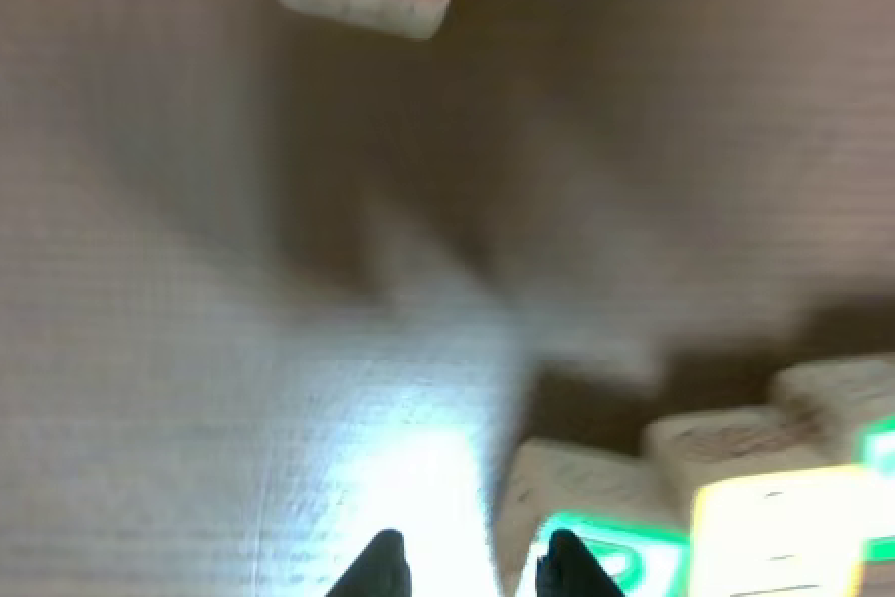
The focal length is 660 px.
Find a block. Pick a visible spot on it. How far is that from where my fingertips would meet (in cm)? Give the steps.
Where the fingertips would meet: at (462, 567), depth: about 9.5 cm
Block: at (588, 483), depth: about 12.9 cm
Forward = object depth - fingertip depth = 12.9 - 9.5 = 3.4 cm
Right of the fingertips: about 2.4 cm
Down from the fingertips: about -0.5 cm
Distance = sqrt(forward^2 + right^2 + down^2) = sqrt(3.4^2 + 2.4^2 + (-0.5)^2) = 4.2 cm
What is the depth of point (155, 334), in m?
0.130
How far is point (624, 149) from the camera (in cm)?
12.9
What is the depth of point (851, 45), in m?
0.128
